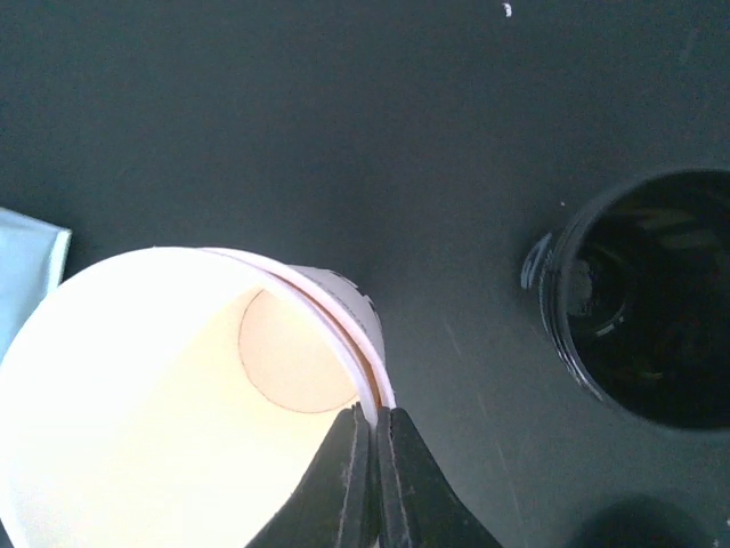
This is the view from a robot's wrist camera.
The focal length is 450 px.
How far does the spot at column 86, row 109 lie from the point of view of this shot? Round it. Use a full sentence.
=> In camera coordinates, the spot at column 86, row 109 has a depth of 10 in.
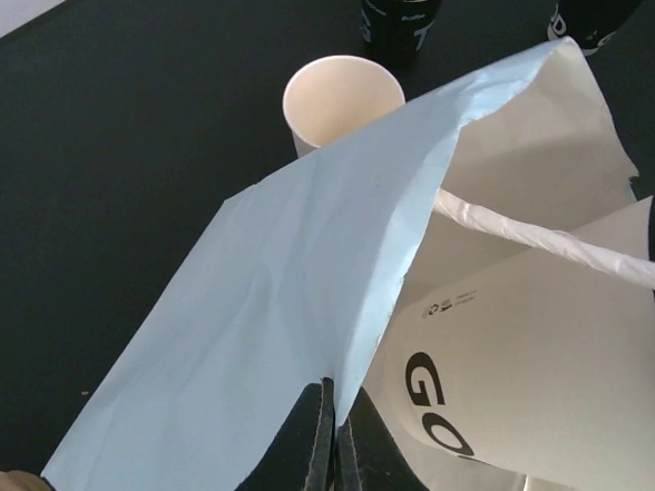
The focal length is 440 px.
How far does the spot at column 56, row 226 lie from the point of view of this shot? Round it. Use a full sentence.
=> In camera coordinates, the spot at column 56, row 226 has a depth of 16 in.
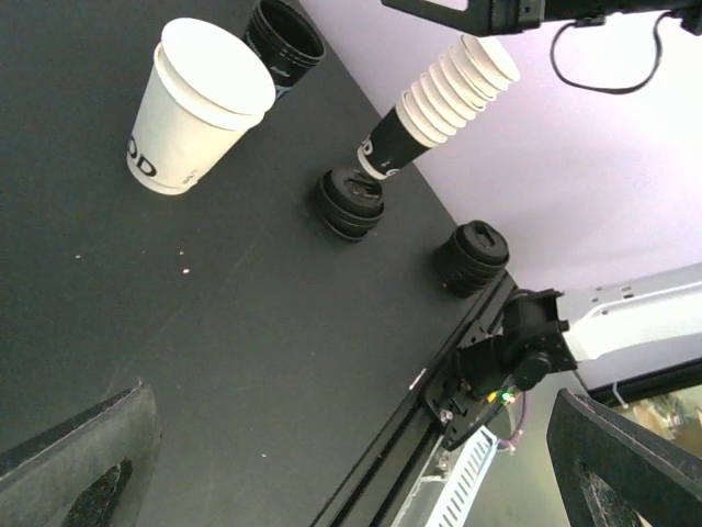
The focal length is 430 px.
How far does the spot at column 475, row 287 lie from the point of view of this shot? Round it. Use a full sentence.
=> In camera coordinates, the spot at column 475, row 287 has a depth of 24 in.
